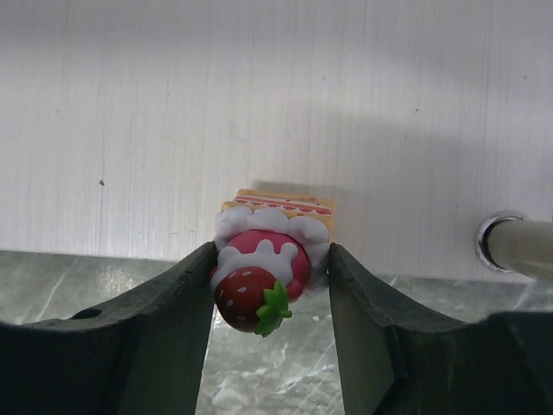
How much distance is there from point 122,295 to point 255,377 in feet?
0.630

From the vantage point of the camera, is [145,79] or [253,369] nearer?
[145,79]

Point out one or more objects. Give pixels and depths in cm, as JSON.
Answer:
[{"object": "silver post", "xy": [518, 249], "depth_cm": 15.7}, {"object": "strawberry cake sweet", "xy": [265, 276], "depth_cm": 12.0}]

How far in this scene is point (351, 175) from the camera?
177mm

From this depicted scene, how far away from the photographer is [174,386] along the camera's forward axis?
9.1 cm

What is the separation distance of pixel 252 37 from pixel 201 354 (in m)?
0.153

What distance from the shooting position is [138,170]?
189mm

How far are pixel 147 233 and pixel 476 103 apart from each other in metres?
0.183

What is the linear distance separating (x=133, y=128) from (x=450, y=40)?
6.74 inches

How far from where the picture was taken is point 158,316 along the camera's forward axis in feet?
0.262

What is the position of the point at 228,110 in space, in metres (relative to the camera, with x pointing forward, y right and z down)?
(0.183, -0.025, -0.051)

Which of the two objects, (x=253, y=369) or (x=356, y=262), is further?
(x=253, y=369)

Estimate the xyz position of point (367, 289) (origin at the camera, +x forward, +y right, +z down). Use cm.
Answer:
(9.0, 2.4, 2.1)

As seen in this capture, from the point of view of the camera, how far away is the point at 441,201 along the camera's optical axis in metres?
0.173

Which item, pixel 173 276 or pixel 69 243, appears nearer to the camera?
pixel 173 276

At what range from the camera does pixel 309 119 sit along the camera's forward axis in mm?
179

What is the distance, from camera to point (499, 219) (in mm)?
170

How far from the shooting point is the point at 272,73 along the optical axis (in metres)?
0.181
